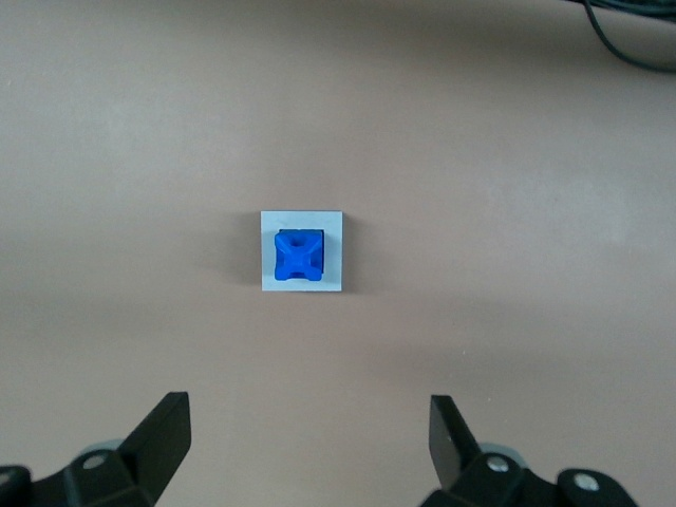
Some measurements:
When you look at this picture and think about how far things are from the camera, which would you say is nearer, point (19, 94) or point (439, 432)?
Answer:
point (439, 432)
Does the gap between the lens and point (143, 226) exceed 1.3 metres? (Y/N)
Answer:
N
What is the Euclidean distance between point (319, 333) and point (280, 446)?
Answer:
0.174 metres
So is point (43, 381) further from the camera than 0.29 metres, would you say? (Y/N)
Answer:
Y
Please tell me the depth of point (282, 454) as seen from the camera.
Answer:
0.572 metres
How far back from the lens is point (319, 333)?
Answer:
0.552 metres
